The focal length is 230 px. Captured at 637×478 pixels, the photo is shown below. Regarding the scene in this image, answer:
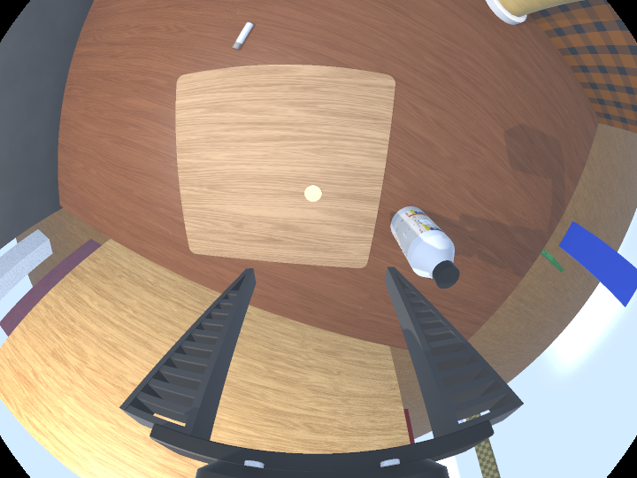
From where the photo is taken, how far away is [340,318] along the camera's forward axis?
0.45 metres

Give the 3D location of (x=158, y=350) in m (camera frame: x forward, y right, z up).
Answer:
(0.461, -0.418, -0.291)

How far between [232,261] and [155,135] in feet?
0.85

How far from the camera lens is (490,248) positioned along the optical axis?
372mm

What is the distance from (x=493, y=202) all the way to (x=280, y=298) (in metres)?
0.43

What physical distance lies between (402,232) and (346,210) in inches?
3.57

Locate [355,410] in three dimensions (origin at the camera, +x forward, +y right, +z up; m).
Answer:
(0.554, 0.109, -0.506)

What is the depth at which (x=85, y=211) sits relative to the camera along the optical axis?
1.134 feet

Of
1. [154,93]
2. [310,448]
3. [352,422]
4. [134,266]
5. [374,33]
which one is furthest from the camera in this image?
[134,266]

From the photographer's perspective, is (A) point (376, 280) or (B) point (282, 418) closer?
(A) point (376, 280)

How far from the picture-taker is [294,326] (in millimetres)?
762

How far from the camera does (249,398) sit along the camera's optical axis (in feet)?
1.56

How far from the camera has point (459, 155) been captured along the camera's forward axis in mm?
298

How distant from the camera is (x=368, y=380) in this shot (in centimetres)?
67.2

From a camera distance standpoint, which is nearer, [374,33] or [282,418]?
[374,33]

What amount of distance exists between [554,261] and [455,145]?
5.382 ft

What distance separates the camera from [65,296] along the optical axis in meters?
0.38
